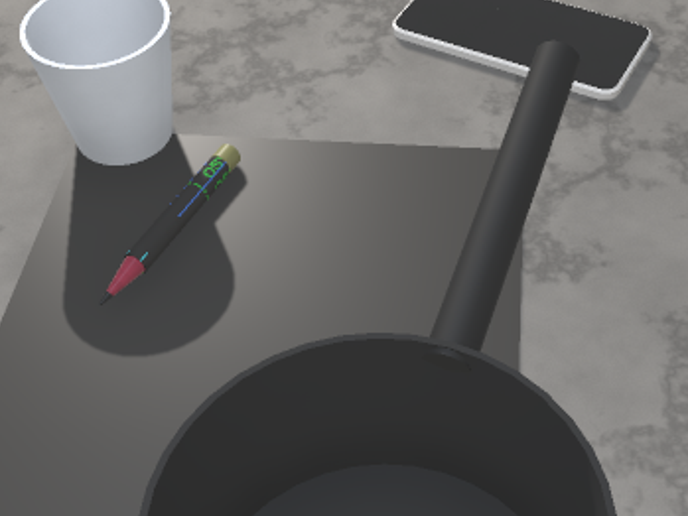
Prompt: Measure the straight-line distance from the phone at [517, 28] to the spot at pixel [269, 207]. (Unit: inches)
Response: 8.5

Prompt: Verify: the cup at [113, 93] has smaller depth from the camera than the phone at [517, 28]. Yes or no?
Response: Yes

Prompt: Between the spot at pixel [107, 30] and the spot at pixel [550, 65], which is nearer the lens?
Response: spot at pixel [550, 65]

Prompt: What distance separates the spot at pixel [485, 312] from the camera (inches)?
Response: 17.9

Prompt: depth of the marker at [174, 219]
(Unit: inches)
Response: 24.2

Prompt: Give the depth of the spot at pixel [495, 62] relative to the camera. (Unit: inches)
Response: 27.7

